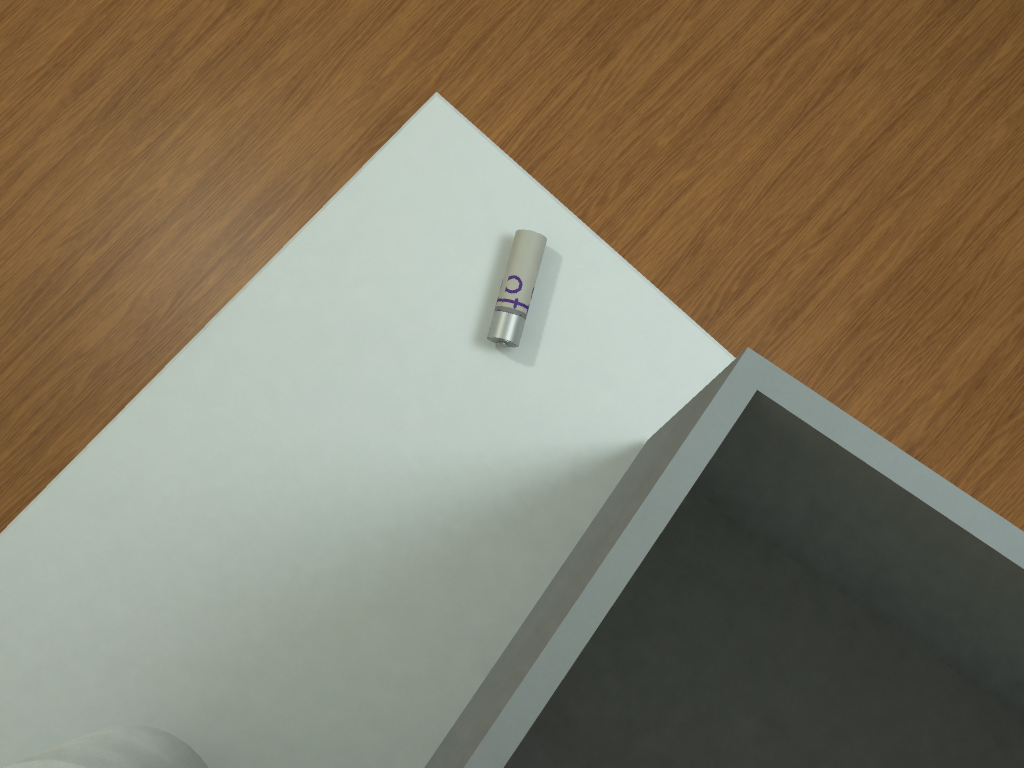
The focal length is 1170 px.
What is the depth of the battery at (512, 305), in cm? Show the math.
Real size ≈ 5.2 cm
Endpoints: (502, 345), (532, 231)
Size in the image = √((532 - 502)² + (345 - 231)²) = 118 px
Depth = focal length · real size / size in the image = 1170 · 5.2 / 118 = 51.6 cm
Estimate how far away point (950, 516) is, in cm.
28.4
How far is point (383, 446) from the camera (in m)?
0.507
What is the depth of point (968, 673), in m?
0.474
